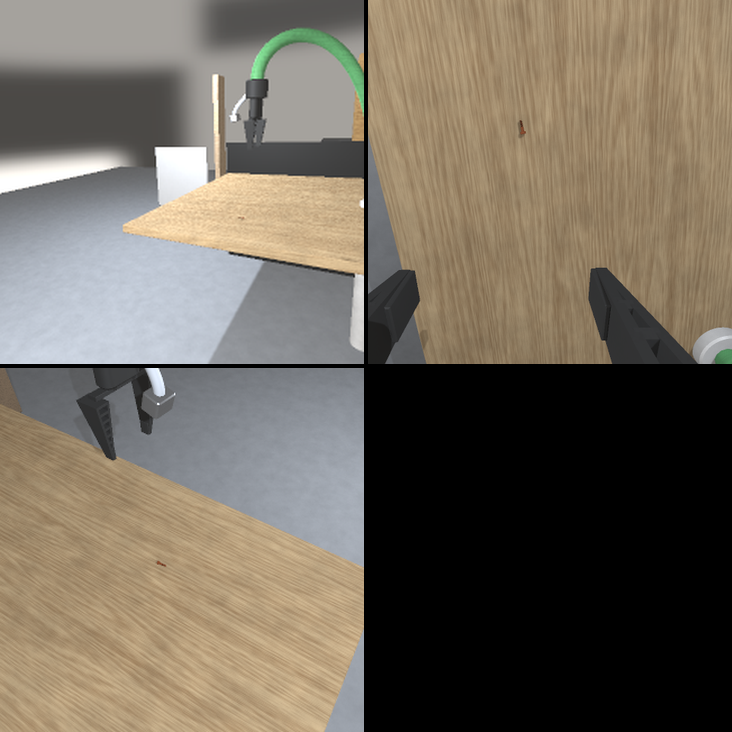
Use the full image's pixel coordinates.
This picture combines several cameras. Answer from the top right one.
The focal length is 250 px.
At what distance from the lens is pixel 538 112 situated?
330 mm

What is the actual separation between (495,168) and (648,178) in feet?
0.730

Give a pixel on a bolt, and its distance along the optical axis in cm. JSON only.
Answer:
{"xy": [522, 128], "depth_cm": 32.7}

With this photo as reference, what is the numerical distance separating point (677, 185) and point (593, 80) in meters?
0.198

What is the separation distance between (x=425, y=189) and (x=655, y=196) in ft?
1.112

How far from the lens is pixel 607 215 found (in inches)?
15.03

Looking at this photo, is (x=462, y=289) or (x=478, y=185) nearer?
(x=478, y=185)

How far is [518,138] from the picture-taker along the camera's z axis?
335 mm

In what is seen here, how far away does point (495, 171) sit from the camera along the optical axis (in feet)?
1.122

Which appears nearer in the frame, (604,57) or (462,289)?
(604,57)

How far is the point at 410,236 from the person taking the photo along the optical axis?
13.76 inches

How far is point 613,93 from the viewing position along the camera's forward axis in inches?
13.27

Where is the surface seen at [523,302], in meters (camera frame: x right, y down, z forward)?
(-0.045, 0.198, 0.402)

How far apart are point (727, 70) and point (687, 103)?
0.063 m

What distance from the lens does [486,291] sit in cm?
38.9

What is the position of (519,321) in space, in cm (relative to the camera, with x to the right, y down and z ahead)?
(-5.3, 23.6, 41.1)

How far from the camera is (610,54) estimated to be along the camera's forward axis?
324mm
